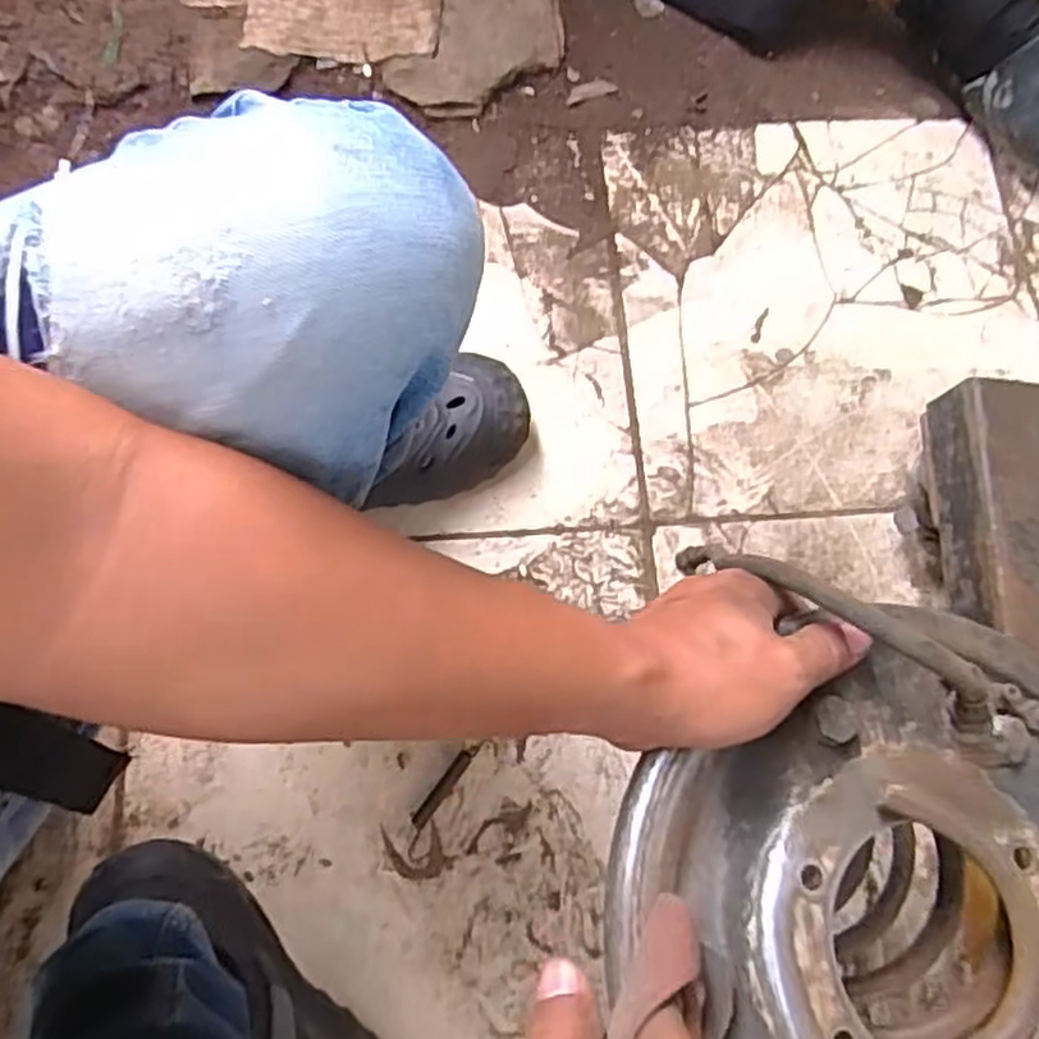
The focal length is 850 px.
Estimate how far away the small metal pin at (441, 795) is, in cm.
62.4
